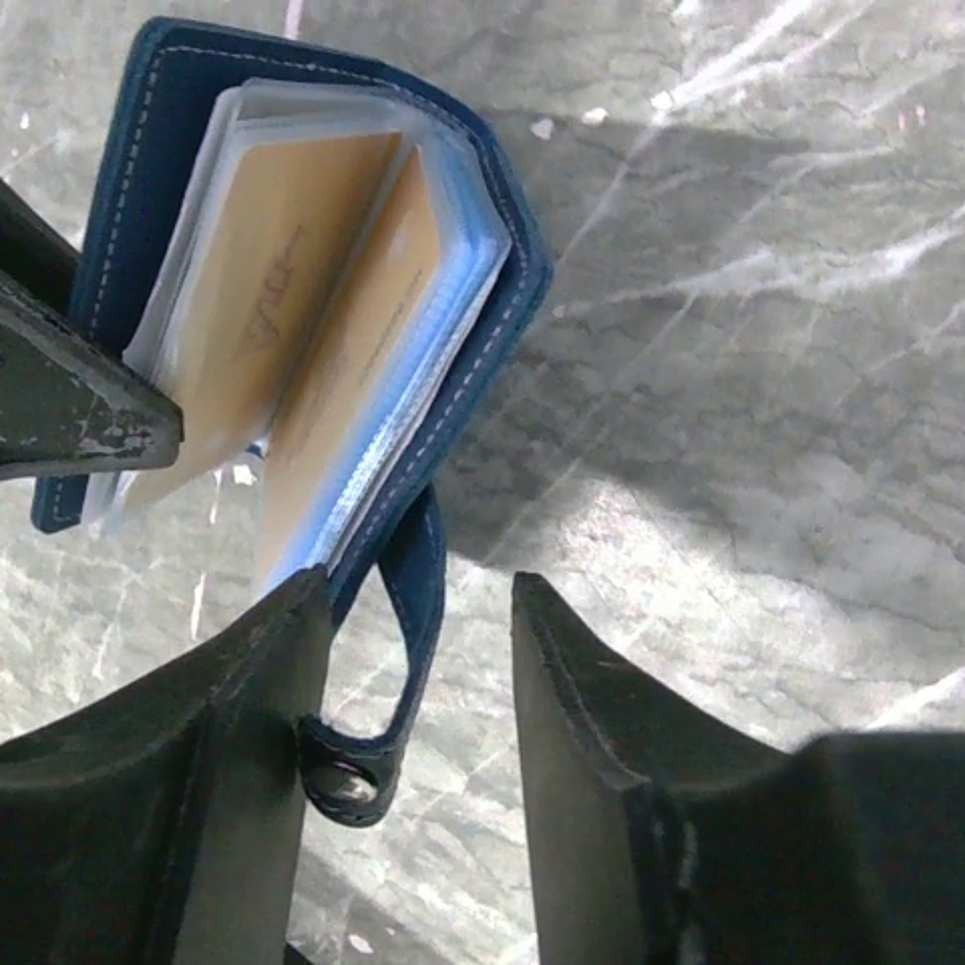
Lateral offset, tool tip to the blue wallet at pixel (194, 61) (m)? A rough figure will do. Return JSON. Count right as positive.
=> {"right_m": -0.03}
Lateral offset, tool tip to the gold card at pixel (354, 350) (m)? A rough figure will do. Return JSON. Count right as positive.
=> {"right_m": -0.01}
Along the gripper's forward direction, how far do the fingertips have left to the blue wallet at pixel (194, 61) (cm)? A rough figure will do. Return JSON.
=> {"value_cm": 5}
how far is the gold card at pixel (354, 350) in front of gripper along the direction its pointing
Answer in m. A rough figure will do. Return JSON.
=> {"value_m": 0.04}
